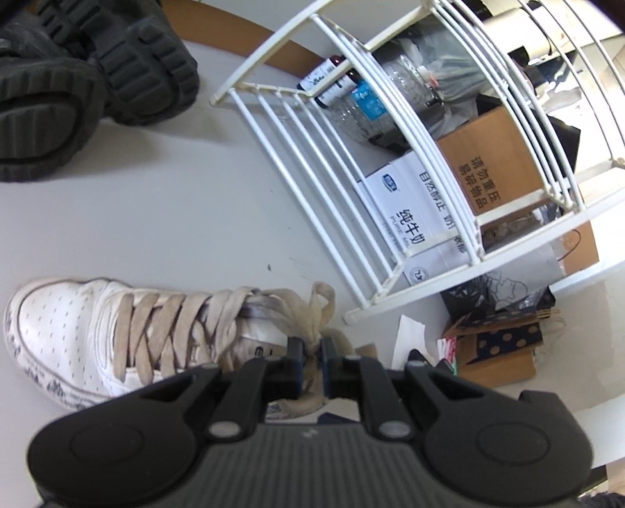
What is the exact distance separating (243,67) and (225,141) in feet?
0.40

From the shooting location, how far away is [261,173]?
41.4 cm

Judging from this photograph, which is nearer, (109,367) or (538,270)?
(109,367)

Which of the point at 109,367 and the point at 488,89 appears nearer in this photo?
the point at 109,367

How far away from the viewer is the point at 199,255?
0.30m

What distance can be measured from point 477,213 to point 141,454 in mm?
791

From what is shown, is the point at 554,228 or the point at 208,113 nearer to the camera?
the point at 554,228

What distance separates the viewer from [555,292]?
0.72 m

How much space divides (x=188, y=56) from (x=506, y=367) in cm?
89.3

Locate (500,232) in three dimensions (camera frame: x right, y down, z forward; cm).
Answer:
(63.3, -14.7, 78.7)

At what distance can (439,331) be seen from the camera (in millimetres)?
691

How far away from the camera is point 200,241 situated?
0.998 feet

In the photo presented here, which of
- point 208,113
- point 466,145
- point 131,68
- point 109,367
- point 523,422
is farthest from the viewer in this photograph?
point 466,145

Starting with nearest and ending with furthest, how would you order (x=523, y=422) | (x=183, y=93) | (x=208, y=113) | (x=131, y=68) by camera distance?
(x=523, y=422) → (x=131, y=68) → (x=183, y=93) → (x=208, y=113)

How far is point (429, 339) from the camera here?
630 mm

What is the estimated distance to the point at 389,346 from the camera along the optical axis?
50.5 cm

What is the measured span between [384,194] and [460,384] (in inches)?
21.70

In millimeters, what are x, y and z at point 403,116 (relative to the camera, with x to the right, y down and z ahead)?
(127, -216, 328)

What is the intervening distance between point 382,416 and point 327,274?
0.38 m

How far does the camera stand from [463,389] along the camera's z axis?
0.08m

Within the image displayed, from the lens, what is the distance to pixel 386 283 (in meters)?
0.50

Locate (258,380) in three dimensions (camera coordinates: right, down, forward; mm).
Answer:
(-16, 32, 86)

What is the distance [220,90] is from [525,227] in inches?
35.39
